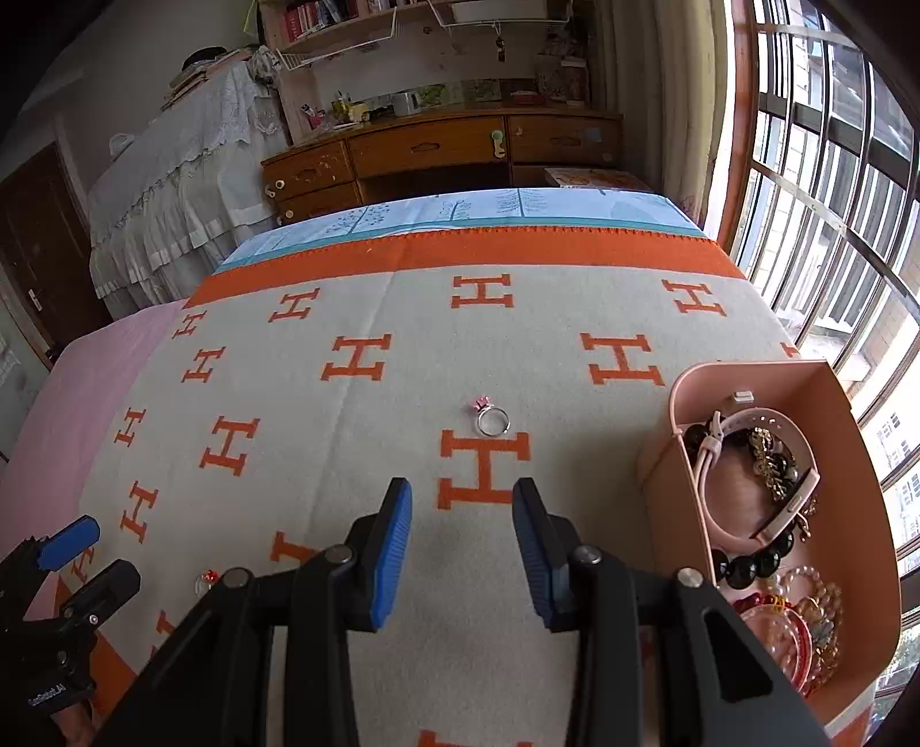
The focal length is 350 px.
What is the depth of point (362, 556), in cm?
7.9
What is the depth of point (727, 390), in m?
0.140
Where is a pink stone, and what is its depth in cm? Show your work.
Pixel: (492, 420)
Edge pixels: (480, 397), (499, 436)
Span in pixels = √((499 - 480)² + (436 - 397)²) = 43 px
Physical span ≈ 2.4 cm
Distance from the camera = focal length · physical span / span in pixels = 350 · 2.4 / 43 = 19.5 cm
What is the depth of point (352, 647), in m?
0.119
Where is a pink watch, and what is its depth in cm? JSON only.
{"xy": [742, 477], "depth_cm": 13.6}
